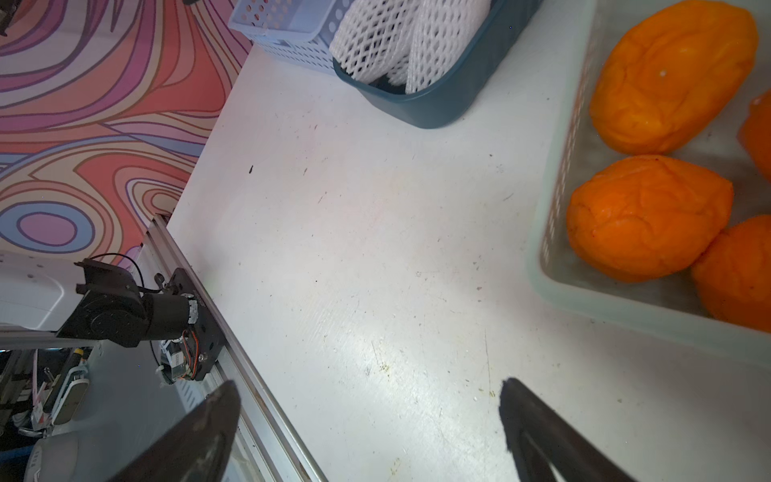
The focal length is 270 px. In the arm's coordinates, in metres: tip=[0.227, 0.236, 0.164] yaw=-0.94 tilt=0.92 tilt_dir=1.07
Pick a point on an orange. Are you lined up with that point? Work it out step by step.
Orange: pixel (678, 66)
Going straight down, the gripper lands at: (464, 365)
Offset right in the picture ≈ 0.147 m
Offset up in the picture ≈ 0.157 m
Picture right, in the arm's axes = (cos(yaw), sin(yaw)) = (cos(-0.94), sin(-0.94)) = (0.590, -0.808)
Picture up, in the arm's axes = (-sin(yaw), cos(yaw)) = (0.808, 0.590)
Move = offset right × picture right + offset up × picture up = 0.147 × (0.590, -0.808) + 0.157 × (0.808, 0.590) = (0.214, -0.026) m
Goal = tip + move = (0.227, 0.236) + (0.214, -0.026) = (0.441, 0.210) m
Distance to move = √(0.214² + (-0.026)²) = 0.216 m
Lined up (within 0.02 m)? 0.216 ≥ 0.02, so no
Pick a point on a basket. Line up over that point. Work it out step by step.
Basket: pixel (646, 308)
Going straight down, the gripper lands at: (464, 365)
Offset right in the picture ≈ 0.096 m
Offset up in the picture ≈ 0.030 m
Picture right, in the arm's axes = (cos(yaw), sin(yaw)) = (cos(-0.94), sin(-0.94)) = (0.590, -0.808)
Picture up, in the arm's axes = (-sin(yaw), cos(yaw)) = (0.808, 0.590)
Move = offset right × picture right + offset up × picture up = 0.096 × (0.590, -0.808) + 0.030 × (0.808, 0.590) = (0.081, -0.060) m
Goal = tip + move = (0.227, 0.236) + (0.081, -0.060) = (0.308, 0.176) m
Distance to move = √(0.081² + (-0.060)²) = 0.101 m
Lined up before the move (within 0.02 m)? 0.101 ≥ 0.02, so no
